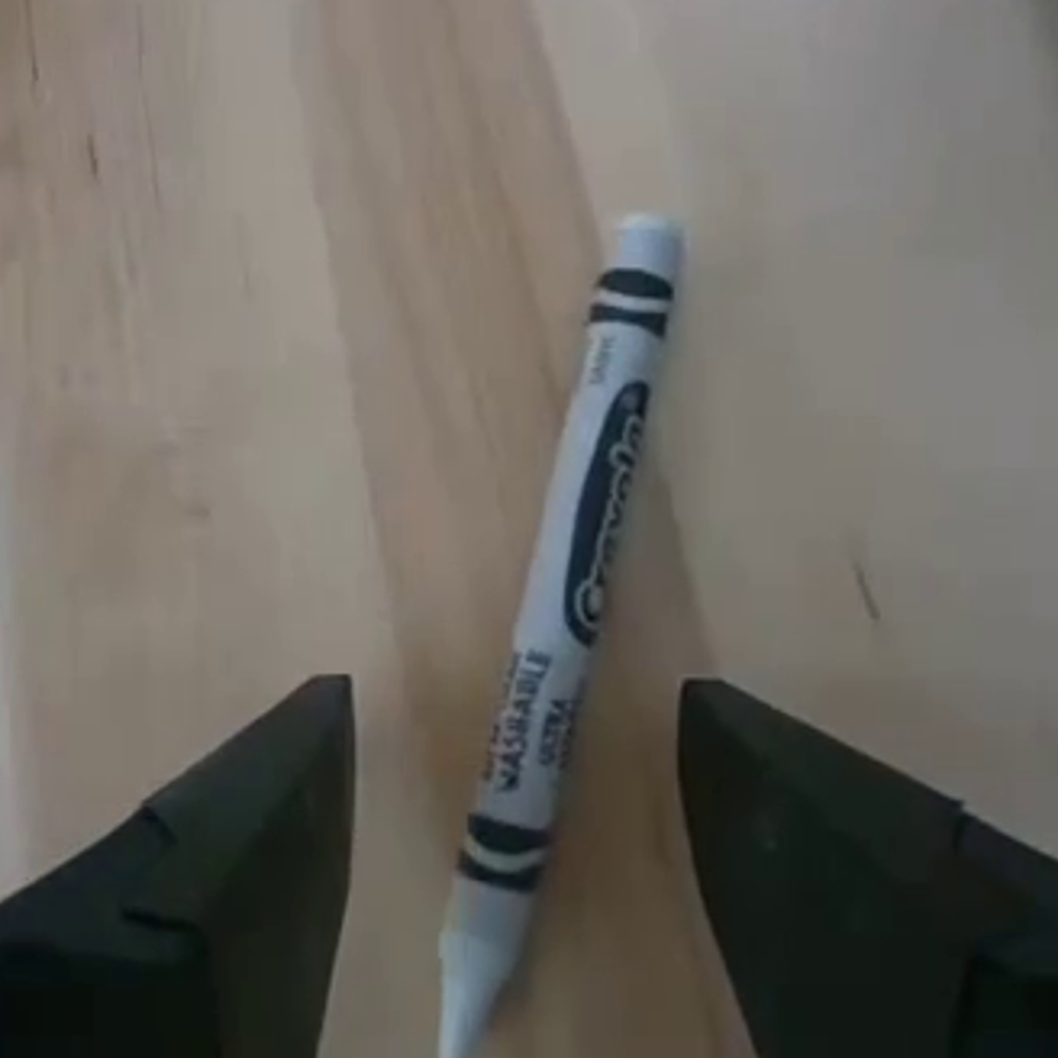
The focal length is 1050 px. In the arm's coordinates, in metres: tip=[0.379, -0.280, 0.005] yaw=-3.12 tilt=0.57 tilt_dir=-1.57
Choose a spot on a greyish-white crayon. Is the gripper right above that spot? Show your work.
Greyish-white crayon: at (562, 633)
Going straight down, the gripper lands at: (521, 723)
Offset right in the picture ≈ 0.003 m
Offset up in the picture ≈ 0.008 m
Picture right, in the arm's axes = (cos(yaw), sin(yaw)) = (cos(-3.12), sin(-3.12)) = (-1.000, -0.022)
Picture up, in the arm's axes = (-sin(yaw), cos(yaw)) = (0.022, -1.000)
Move = offset right * picture right + offset up * picture up = 0.003 * (-1.000, -0.022) + 0.008 * (0.022, -1.000) = (-0.003, -0.008) m
Target = tip + move = (0.379, -0.280) + (-0.003, -0.008) = (0.376, -0.288) m
Distance to move = sqrt((-0.003)^2 + (-0.008)^2) = 0.009 m
Lined up (within 0.02 m)? 0.009 < 0.02, so yes
